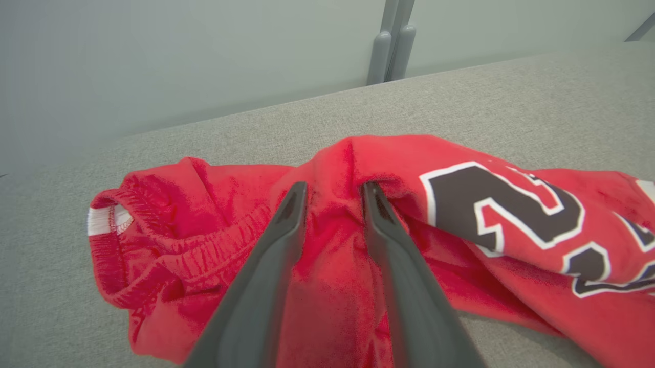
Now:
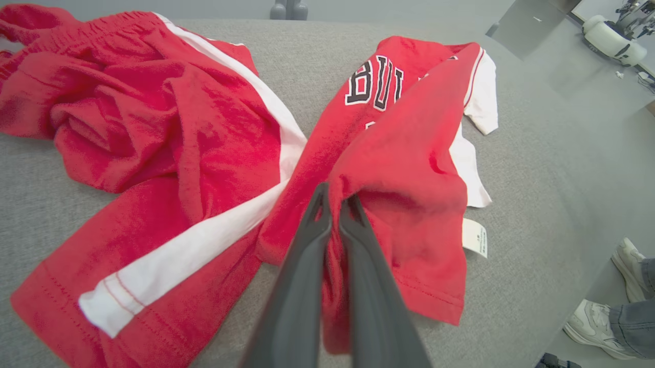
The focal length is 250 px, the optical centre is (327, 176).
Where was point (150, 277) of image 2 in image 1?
out of view
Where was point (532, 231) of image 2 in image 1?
out of view
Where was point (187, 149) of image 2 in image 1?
out of view
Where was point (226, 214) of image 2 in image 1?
out of view
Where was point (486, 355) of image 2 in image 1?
out of view
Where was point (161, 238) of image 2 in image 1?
out of view
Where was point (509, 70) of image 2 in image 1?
out of view
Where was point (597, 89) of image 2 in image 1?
out of view
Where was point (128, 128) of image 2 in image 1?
out of view
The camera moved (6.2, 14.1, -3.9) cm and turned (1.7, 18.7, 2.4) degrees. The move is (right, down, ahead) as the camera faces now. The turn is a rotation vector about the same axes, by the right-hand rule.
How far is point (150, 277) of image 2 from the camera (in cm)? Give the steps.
In image 1: out of view, so can't triangulate
Estimated depth ≈ 11.6 cm
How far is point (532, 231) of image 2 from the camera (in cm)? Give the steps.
In image 1: out of view, so can't triangulate
Estimated depth ≈ 26.0 cm
